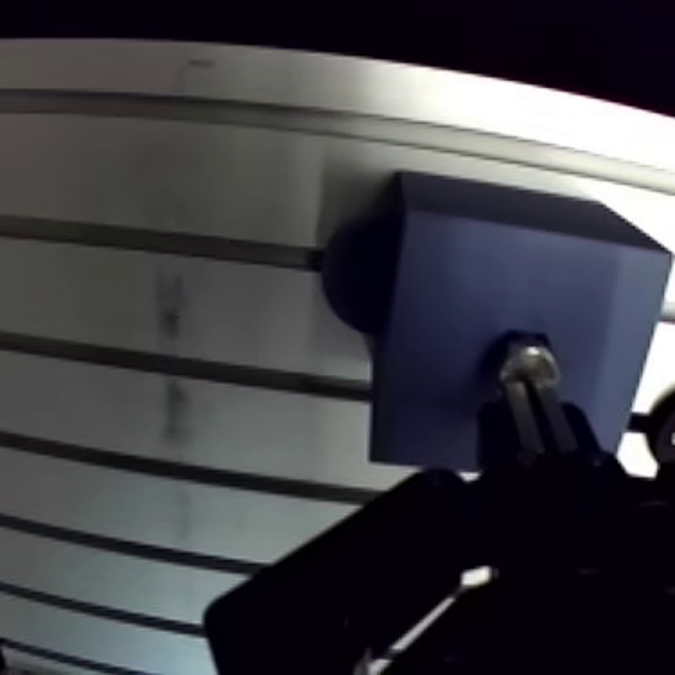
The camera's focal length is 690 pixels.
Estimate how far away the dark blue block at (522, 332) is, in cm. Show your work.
Actual span ≈ 7.5 cm
Endpoints: (382, 315), (647, 348)
Span in pixels = sqrt((647 - 382)^2 + (348 - 315)^2) = 267 px
Distance = focal length * actual span / span in pixels = 690 * 7.5 / 267 = 19.4 cm
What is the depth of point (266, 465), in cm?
28.1
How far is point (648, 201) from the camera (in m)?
0.241
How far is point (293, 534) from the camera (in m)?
0.295
